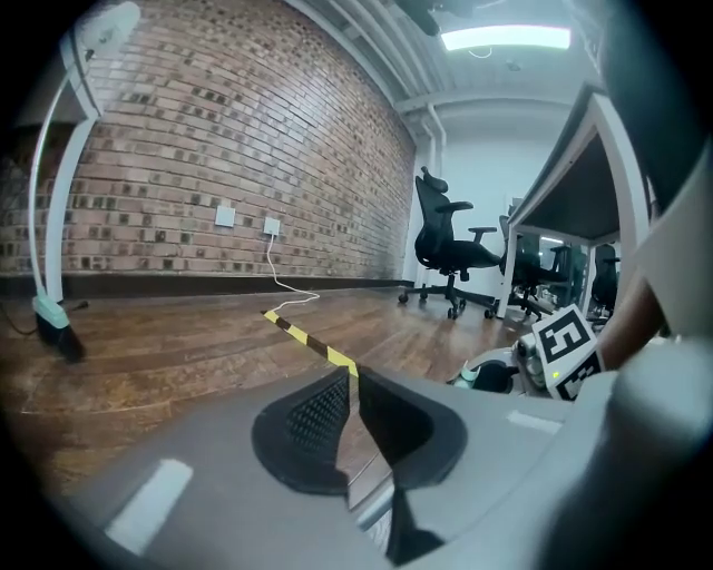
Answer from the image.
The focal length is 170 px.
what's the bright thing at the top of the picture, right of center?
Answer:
a ceiling light
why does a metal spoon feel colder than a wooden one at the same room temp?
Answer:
Metal conducts heat away from your hand faster than wood does.
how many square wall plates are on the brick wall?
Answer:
two
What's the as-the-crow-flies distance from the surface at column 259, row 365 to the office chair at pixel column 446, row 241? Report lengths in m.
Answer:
1.14
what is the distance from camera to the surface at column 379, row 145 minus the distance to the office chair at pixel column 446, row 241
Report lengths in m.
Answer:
0.49
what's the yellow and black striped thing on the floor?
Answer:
hazard tape
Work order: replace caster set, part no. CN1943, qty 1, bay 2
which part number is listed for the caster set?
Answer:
The caster set is part no. CN1943.
